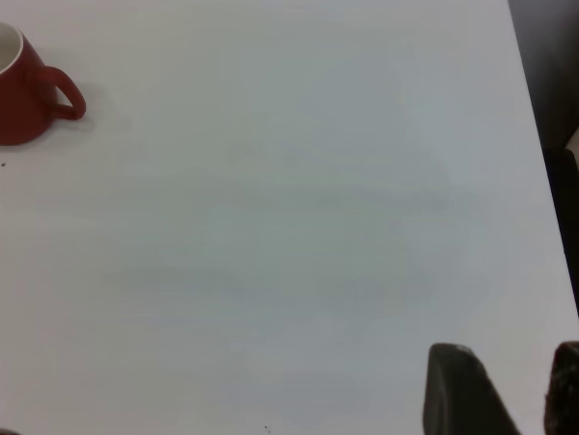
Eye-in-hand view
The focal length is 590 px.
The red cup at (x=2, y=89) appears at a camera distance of 0.505 m.
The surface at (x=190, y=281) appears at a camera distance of 0.505 m.
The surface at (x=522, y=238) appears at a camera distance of 0.525 m.
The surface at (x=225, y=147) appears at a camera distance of 0.576 m.
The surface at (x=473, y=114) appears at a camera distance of 0.594 m.
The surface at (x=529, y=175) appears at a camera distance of 0.557 m.
